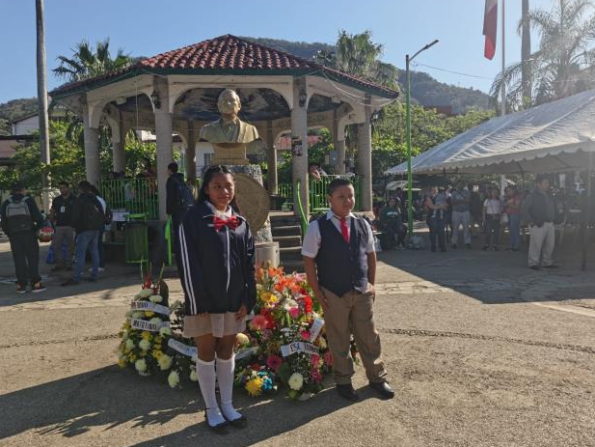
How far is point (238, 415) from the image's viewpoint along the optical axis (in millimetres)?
3379

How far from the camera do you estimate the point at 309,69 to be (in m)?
11.1

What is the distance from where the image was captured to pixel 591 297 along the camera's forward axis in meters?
7.32

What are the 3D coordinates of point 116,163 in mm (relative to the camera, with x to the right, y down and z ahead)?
(-5321, -1754, 14550)

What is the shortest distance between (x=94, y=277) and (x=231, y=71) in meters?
5.08

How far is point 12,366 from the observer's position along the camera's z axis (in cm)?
464

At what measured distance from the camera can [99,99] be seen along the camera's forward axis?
41.5 ft

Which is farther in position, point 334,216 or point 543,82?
point 543,82

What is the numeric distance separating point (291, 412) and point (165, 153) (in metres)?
8.47

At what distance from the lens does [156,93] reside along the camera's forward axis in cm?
1101

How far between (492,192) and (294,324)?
1138cm

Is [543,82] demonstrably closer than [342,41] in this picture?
Yes

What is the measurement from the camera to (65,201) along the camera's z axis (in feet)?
31.6

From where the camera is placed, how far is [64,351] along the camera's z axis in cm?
506

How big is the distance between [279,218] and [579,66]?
17.4m

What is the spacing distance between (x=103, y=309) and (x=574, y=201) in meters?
16.5

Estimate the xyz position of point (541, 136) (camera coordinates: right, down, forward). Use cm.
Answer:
(594, -211, 1230)

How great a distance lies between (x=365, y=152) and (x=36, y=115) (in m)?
53.2

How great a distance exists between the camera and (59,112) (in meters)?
48.8

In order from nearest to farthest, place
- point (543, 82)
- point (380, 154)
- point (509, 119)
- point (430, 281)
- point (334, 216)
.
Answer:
point (334, 216) → point (430, 281) → point (509, 119) → point (543, 82) → point (380, 154)

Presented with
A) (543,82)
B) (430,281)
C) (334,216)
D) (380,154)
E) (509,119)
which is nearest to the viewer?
(334,216)

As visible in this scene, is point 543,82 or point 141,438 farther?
point 543,82

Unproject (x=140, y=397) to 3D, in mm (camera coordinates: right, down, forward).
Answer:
(-1242, 1372, 3900)
